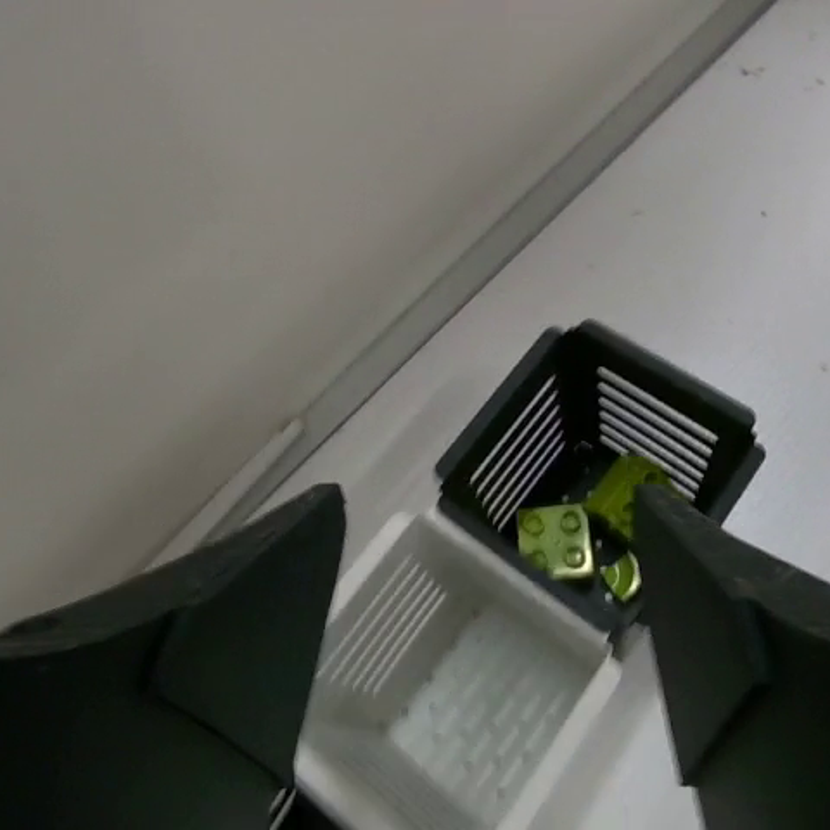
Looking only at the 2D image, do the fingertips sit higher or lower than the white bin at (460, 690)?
Higher
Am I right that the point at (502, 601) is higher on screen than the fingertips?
No
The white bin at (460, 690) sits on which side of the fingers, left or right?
Left
